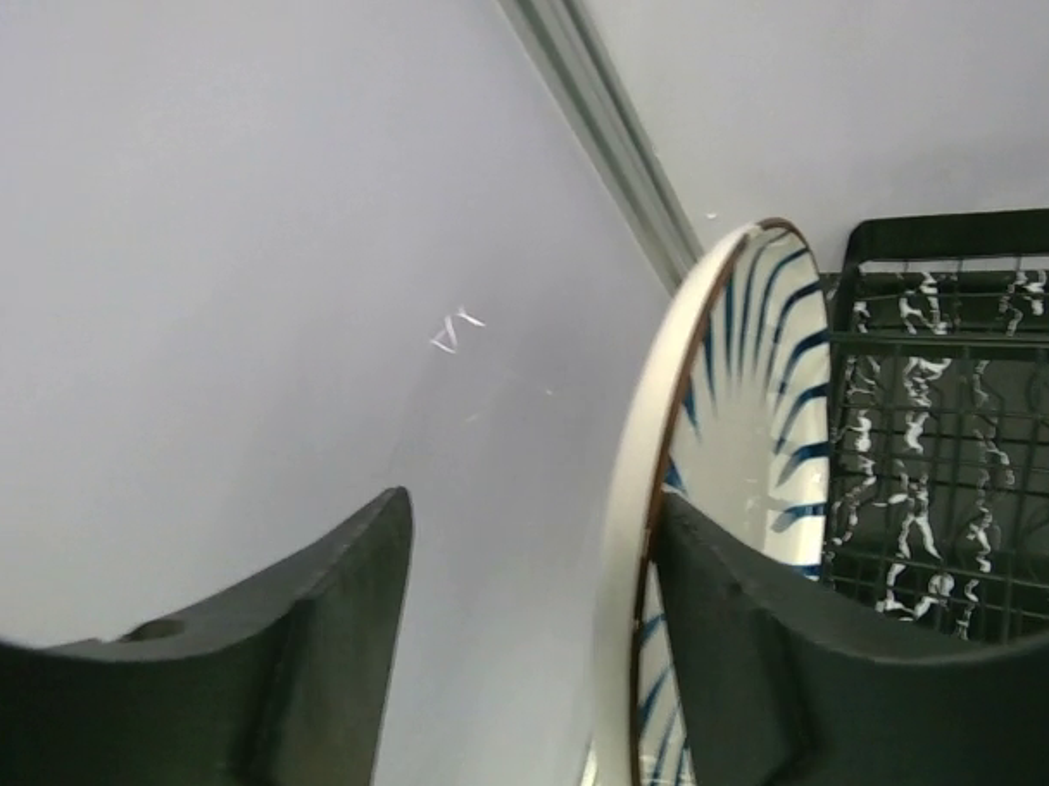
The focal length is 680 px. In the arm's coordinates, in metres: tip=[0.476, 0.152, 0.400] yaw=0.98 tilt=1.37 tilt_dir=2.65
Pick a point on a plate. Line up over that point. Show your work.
Plate: at (753, 335)
Going straight down, the gripper lands at: (796, 684)
Offset right in the image ~ 0.044 m (measured parallel to the ground, though from here the point appears left of the landing spot)
Offset up in the image ~ 0.068 m
Image right, in the arm's axes = (cos(yaw), sin(yaw)) = (cos(0.98), sin(0.98)) = (0.557, 0.830)
Image up, in the arm's axes = (-sin(yaw), cos(yaw)) = (-0.830, 0.557)
Move = offset right * image right + offset up * image up = 0.044 * (0.557, 0.830) + 0.068 * (-0.830, 0.557) = (-0.032, 0.074) m
Target = tip + move = (0.476, 0.152) + (-0.032, 0.074) = (0.444, 0.226) m
Distance to move = sqrt((-0.032)**2 + 0.074**2) = 0.081 m
Lined up to begin with (within 0.02 m)? 0.081 >= 0.02, so no
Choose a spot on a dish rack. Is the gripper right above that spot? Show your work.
Dish rack: at (963, 509)
Going straight down, the gripper lands at: (796, 684)
Offset right in the image ~ 0.126 m
Offset up in the image ~ 0.105 m
Image right, in the arm's axes = (cos(yaw), sin(yaw)) = (cos(0.98), sin(0.98)) = (0.557, 0.830)
Image up, in the arm's axes = (-sin(yaw), cos(yaw)) = (-0.830, 0.557)
Move = offset right * image right + offset up * image up = 0.126 * (0.557, 0.830) + 0.105 * (-0.830, 0.557) = (-0.017, 0.163) m
Target = tip + move = (0.476, 0.152) + (-0.017, 0.163) = (0.459, 0.315) m
Distance to move = sqrt((-0.017)**2 + 0.163**2) = 0.164 m
Lined up (within 0.02 m)? 0.164 >= 0.02, so no
